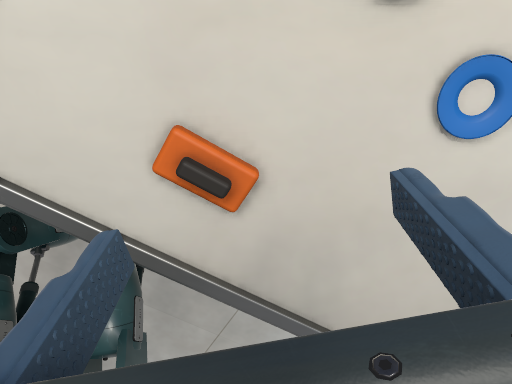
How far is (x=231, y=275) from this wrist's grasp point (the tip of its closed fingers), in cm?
26.5

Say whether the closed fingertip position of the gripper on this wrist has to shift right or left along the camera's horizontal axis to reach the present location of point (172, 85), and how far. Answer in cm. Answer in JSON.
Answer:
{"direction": "left", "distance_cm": 7.0}

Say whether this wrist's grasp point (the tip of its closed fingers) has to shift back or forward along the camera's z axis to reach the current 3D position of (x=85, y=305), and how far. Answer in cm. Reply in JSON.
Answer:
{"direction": "back", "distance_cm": 3.2}

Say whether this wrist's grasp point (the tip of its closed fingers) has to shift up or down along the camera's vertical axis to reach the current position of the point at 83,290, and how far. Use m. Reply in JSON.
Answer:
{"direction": "down", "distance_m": 0.020}

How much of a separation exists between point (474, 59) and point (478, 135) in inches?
2.67

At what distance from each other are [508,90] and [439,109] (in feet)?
0.190

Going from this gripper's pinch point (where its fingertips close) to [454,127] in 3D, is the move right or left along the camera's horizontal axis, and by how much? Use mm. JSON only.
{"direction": "right", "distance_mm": 177}

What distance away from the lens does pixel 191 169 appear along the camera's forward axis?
31.7 centimetres

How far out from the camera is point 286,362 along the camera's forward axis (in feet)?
0.194

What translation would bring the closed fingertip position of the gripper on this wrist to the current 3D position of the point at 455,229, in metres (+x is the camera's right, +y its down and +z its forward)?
(0.055, -0.002, -0.051)

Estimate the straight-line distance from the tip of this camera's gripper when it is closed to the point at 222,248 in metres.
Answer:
0.243

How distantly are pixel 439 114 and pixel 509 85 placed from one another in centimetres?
6.0

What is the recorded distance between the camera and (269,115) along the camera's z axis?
326 millimetres

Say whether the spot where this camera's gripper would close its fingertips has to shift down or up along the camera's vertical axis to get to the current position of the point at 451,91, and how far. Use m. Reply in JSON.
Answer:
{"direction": "up", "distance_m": 0.098}

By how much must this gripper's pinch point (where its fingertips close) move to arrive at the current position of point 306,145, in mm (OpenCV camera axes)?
(47, -55, 187)

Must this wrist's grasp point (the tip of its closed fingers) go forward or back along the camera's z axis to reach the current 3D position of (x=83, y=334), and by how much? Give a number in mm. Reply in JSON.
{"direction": "back", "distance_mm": 37}

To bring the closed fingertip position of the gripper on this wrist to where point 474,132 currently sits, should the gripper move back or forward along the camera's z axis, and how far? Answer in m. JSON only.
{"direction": "forward", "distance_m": 0.178}

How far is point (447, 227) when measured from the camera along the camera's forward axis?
10.3 centimetres

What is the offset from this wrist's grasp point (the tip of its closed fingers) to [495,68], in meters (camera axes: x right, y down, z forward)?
(0.199, -0.115, 0.154)

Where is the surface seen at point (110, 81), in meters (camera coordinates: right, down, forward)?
(-0.123, -0.093, 0.312)
